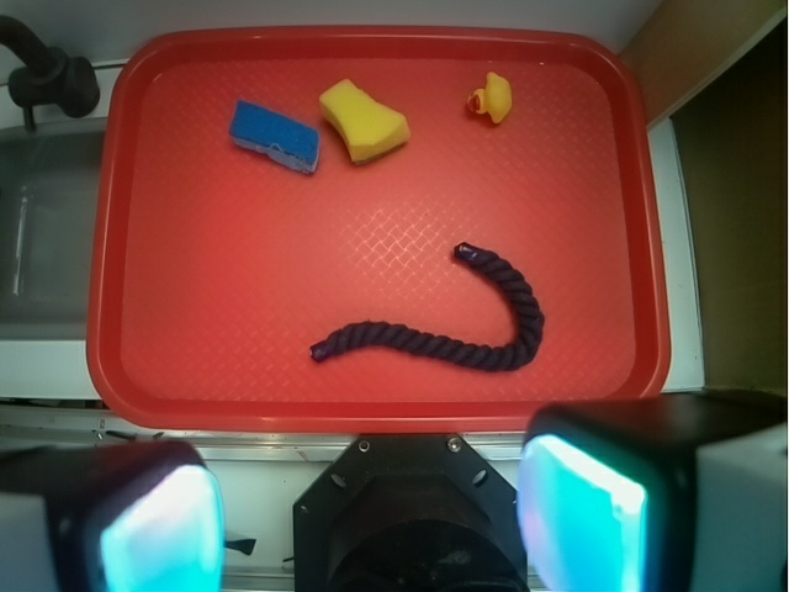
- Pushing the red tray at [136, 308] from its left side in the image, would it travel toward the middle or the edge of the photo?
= the middle
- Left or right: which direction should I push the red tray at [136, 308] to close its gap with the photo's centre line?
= right
